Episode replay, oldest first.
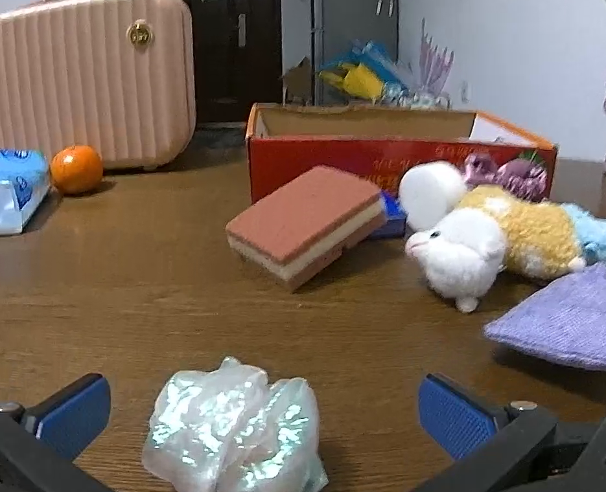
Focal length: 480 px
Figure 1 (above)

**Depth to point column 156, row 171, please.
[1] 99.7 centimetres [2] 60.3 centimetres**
2

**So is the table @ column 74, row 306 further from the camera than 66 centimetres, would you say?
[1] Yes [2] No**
2

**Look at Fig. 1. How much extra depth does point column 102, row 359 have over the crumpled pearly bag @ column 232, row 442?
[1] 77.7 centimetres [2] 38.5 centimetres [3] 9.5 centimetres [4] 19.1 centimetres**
3

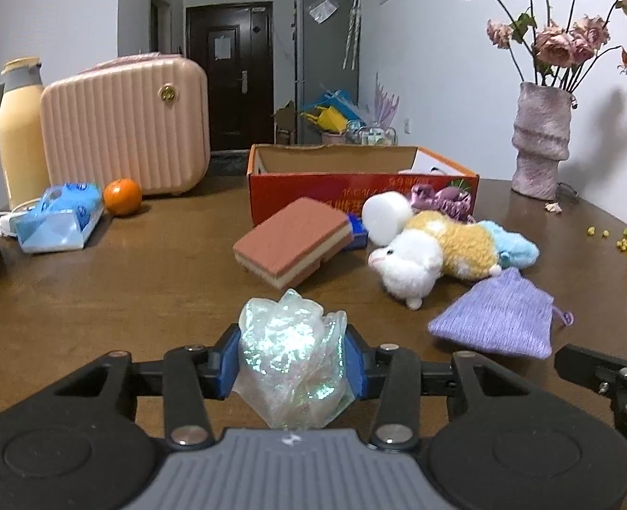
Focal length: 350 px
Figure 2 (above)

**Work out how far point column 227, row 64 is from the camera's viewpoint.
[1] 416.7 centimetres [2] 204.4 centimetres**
1

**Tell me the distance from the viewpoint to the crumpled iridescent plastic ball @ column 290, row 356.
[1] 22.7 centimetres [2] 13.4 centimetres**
2

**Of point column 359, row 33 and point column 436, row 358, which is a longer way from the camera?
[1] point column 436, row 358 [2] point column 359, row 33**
2

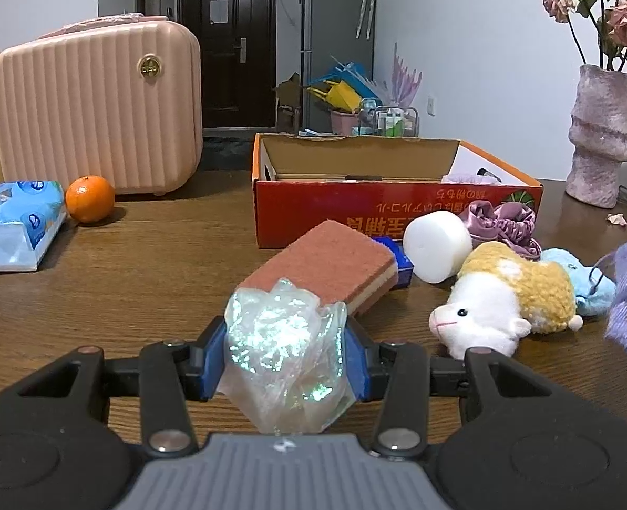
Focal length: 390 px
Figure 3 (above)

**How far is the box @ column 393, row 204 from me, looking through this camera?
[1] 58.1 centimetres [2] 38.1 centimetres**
2

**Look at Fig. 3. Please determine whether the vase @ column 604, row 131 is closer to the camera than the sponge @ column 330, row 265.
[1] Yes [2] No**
2

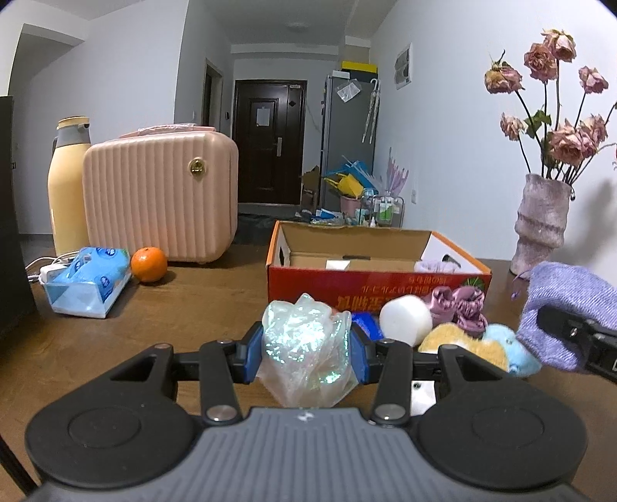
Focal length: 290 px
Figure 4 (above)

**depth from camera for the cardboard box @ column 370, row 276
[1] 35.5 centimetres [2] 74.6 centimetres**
1

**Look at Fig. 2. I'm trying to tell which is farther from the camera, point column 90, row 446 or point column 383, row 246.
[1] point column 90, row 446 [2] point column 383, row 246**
2

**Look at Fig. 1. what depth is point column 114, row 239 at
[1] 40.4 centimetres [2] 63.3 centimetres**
1

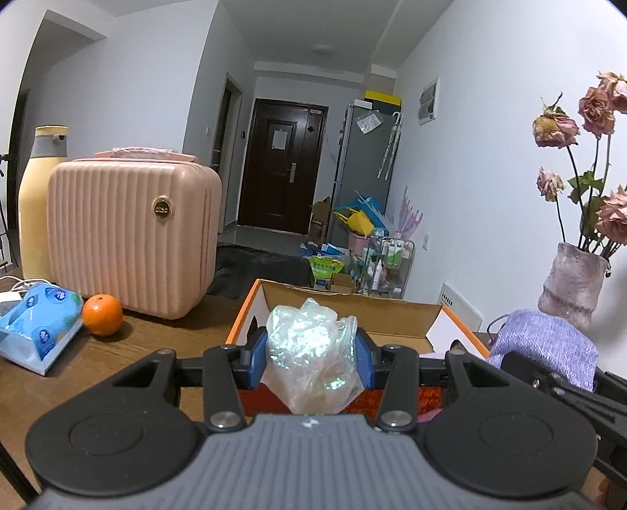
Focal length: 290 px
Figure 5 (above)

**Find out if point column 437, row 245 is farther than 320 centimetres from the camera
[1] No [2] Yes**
1

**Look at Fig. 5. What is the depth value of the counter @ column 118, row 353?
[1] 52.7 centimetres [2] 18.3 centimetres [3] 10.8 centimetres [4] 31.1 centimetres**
4

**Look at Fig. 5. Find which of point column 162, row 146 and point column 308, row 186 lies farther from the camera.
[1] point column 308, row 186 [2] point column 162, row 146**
1

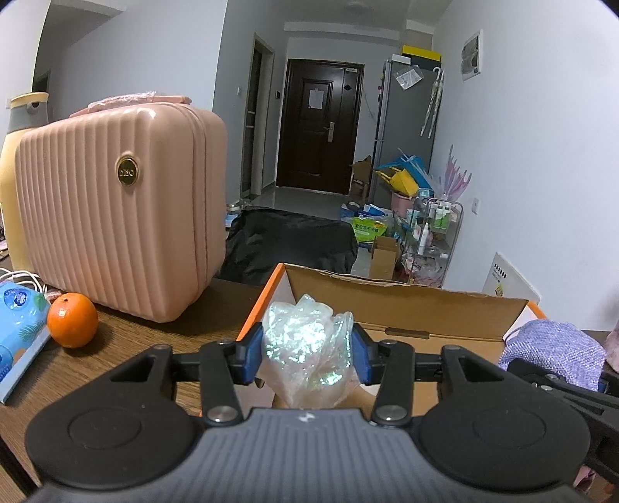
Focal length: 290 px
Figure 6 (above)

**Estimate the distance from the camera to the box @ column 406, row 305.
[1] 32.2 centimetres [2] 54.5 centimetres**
1

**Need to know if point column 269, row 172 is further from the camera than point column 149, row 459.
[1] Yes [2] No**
1

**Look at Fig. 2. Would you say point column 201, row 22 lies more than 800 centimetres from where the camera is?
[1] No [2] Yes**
1

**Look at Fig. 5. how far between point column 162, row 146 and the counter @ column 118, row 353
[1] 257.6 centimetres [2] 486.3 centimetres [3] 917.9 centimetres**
1

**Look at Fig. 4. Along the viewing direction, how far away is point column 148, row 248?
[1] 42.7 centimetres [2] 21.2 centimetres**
1

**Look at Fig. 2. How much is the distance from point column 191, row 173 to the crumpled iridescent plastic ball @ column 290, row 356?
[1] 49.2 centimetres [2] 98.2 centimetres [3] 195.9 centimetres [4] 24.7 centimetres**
1

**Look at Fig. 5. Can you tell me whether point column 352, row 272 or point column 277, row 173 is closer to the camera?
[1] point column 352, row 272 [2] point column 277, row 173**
1

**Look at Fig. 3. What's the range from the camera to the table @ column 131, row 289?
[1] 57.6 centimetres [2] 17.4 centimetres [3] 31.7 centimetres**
3

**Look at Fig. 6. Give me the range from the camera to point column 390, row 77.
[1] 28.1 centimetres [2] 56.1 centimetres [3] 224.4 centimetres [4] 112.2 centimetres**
3

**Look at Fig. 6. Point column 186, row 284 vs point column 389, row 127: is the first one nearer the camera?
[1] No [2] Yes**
2

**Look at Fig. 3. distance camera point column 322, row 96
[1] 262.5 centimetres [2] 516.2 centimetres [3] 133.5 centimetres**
1

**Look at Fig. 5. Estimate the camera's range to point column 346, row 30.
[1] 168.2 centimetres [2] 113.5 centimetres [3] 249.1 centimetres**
3

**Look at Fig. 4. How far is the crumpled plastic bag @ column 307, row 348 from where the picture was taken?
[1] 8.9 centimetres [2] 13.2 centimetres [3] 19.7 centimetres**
2

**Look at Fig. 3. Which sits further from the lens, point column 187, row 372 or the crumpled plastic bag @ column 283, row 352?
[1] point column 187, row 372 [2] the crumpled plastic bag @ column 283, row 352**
2

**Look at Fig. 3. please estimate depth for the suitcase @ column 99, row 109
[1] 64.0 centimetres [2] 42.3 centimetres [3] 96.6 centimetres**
2

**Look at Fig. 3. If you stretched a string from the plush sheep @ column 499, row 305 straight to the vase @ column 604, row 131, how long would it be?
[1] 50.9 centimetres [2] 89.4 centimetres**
1

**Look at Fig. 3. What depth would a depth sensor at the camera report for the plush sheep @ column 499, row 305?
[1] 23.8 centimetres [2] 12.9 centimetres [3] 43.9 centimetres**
1

